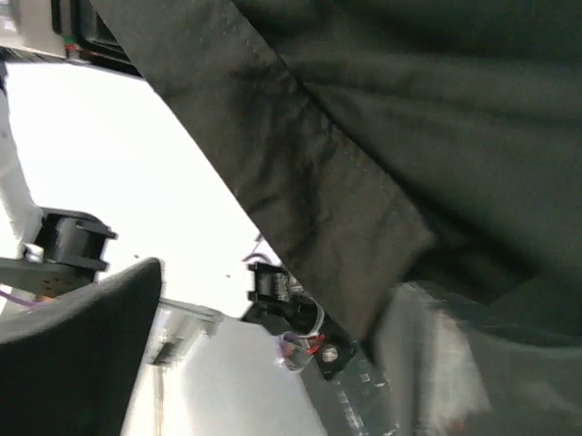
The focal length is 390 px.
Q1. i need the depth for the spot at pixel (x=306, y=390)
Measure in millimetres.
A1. approx. 582 mm

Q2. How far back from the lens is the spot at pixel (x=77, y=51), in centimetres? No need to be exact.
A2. approx. 20 cm

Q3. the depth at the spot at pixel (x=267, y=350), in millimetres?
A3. approx. 704 mm

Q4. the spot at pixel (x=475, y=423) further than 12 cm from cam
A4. nope

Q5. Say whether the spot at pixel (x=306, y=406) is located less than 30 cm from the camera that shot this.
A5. nope

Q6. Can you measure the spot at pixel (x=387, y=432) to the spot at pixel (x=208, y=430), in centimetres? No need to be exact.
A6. approx. 45 cm

